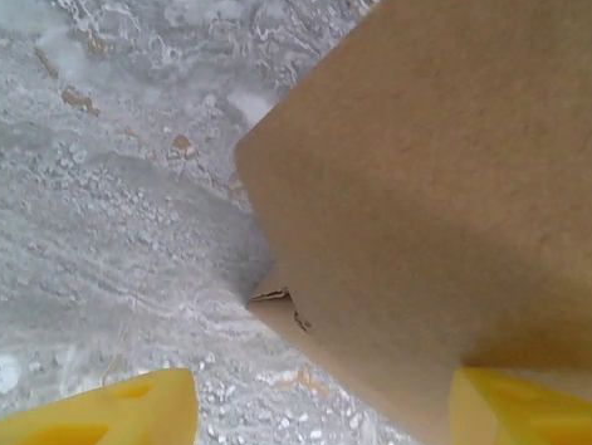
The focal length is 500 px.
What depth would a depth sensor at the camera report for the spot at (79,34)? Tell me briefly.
Somewhere near 6.2 inches.

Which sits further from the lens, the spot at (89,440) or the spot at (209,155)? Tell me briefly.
The spot at (209,155), by depth.

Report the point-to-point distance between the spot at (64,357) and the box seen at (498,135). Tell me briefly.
Close to 5.3 inches.

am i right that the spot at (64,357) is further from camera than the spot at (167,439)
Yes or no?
Yes

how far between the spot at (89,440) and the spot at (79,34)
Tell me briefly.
Roughly 5.2 inches.

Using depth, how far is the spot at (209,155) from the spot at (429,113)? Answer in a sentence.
It comes to 4.4 inches.

